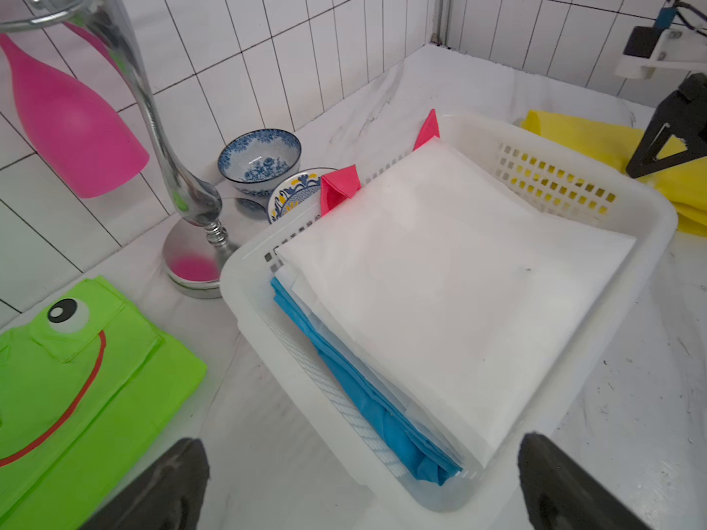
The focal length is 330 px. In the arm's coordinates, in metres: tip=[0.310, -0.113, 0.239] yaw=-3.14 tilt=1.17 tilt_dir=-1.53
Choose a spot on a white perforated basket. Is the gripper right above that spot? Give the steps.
White perforated basket: at (661, 220)
Going straight down, the gripper lands at: (370, 516)
Offset right in the picture ≈ 0.267 m
Offset up in the picture ≈ 0.190 m
Picture right, in the arm's axes = (cos(yaw), sin(yaw)) = (cos(-3.14), sin(-3.14)) = (-1.000, -0.002)
Picture up, in the arm's axes = (-sin(yaw), cos(yaw)) = (0.002, -1.000)
Move = offset right * picture right + offset up * picture up = 0.267 * (-1.000, -0.002) + 0.190 * (0.002, -1.000) = (-0.267, -0.191) m
Goal = tip + move = (0.310, -0.113) + (-0.267, -0.191) = (0.043, -0.304) m
Length of the move = sqrt((-0.267)^2 + (-0.191)^2) = 0.328 m
Lined up (within 0.02 m)? 0.328 >= 0.02, so no
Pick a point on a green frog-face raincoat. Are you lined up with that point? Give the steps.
Green frog-face raincoat: at (40, 398)
Going straight down, the gripper lands at: (370, 516)
Offset right in the picture ≈ -0.313 m
Offset up in the picture ≈ 0.085 m
Picture right, in the arm's axes = (cos(yaw), sin(yaw)) = (cos(-3.14), sin(-3.14)) = (-1.000, -0.002)
Picture up, in the arm's axes = (-sin(yaw), cos(yaw)) = (0.002, -1.000)
Move = offset right * picture right + offset up * picture up = -0.313 * (-1.000, -0.002) + 0.085 * (0.002, -1.000) = (0.313, -0.084) m
Goal = tip + move = (0.310, -0.113) + (0.313, -0.084) = (0.623, -0.197) m
Length of the move = sqrt(0.313^2 + (-0.084)^2) = 0.324 m
Lined up (within 0.02 m)? 0.324 >= 0.02, so no
